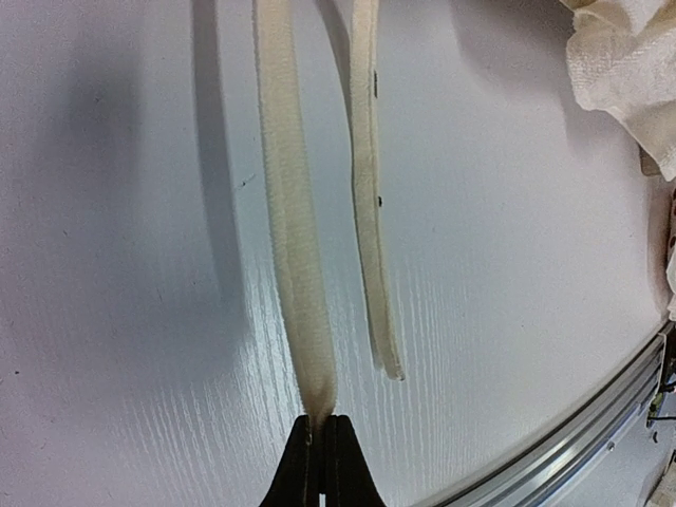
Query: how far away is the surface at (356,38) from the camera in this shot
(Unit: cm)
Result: 16.0 cm
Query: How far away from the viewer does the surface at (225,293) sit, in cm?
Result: 14.2 cm
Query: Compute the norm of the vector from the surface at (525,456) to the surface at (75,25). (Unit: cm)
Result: 39.0 cm
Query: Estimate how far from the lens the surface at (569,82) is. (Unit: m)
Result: 0.235 m
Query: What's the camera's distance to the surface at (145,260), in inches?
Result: 5.1 in
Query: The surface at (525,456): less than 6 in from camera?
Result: No
